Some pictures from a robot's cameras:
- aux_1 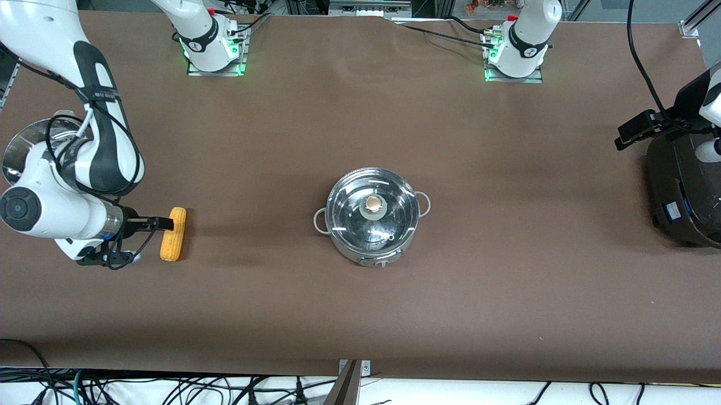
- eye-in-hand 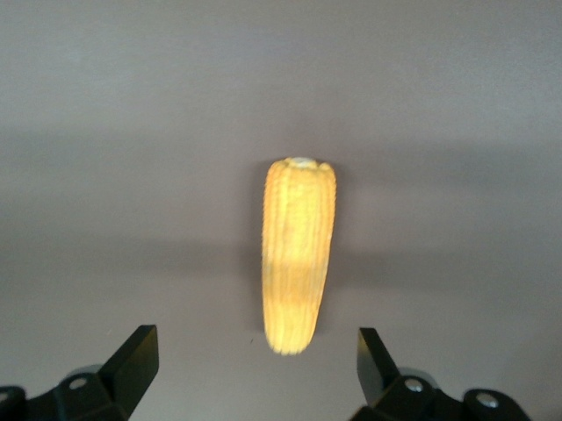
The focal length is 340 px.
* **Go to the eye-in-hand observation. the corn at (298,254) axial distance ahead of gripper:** 2.9 in
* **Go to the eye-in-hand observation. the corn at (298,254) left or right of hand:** right
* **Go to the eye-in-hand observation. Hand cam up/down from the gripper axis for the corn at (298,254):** up
